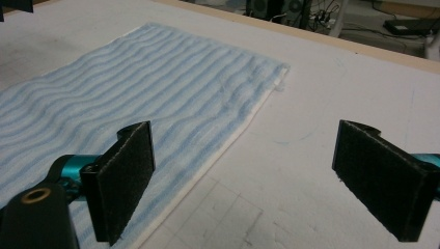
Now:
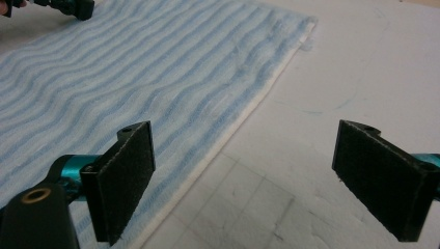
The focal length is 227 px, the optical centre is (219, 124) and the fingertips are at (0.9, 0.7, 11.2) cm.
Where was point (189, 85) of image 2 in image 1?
[182, 118]
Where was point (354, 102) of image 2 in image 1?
[314, 134]
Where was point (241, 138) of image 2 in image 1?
[223, 163]
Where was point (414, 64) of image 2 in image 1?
[364, 105]
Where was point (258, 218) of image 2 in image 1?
[233, 228]
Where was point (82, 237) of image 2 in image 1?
[85, 244]
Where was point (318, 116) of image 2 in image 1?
[285, 146]
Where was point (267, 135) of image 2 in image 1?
[244, 161]
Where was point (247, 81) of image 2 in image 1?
[230, 116]
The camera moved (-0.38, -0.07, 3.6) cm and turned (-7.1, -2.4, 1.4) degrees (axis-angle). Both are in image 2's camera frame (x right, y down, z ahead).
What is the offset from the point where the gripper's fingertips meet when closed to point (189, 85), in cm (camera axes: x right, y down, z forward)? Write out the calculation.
Same point in image 1: (182, 118)
Lens distortion: small
Without the rotation = (182, 118) rotated by (7.1, 2.4, -1.4) degrees = (191, 91)
Parallax in y = 91 − 85 = 6 px, too small to triangulate
Depth by eye ≈ 18.9 cm
Right of the camera = (x − centre x) × depth / focal length = (189 − 219) × 18.9 / 227 = -2.5 cm
Down from the camera = (y − centre y) × depth / focal length = (85 − 124) × 18.9 / 227 = -3.2 cm
Offset = (right, down, depth) − fingertips = (-2.5, -3.2, 18.9) − (0.9, 0.7, 11.2) = (-3.4, -3.9, 7.7) cm
Between the fingers? no
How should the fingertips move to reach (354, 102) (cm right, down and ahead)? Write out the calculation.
Same point in image 1: (314, 134)
Lens distortion: small
Without the rotation = (314, 134) rotated by (7.1, 2.4, -1.4) degrees = (326, 103)
Parallax in x = 326 − 354 = -28 px
Pixels from centre = 326 − 219 = 107 px
Depth = (focal length × move right − pixels from centre × move ahead) / parallax = (227 × (-0.38) − 107 × 3.6) / (-28) = (-86.26 − 385.2) / (-28) = -471.46 / (-28) = 16.8 cm
Right of the camera = (x − centre x) × depth / focal length = (354 − 219) × 16.8 / 227 = 10.0 cm
Down from the camera = (y − centre y) × depth / focal length = (102 − 124) × 16.8 / 227 = -1.6 cm
Offset = (right, down, depth) − fingertips = (10.0, -1.6, 16.8) − (0.9, 0.7, 11.2) = (9.1, -2.3, 5.6) cm
Between the fingers? no
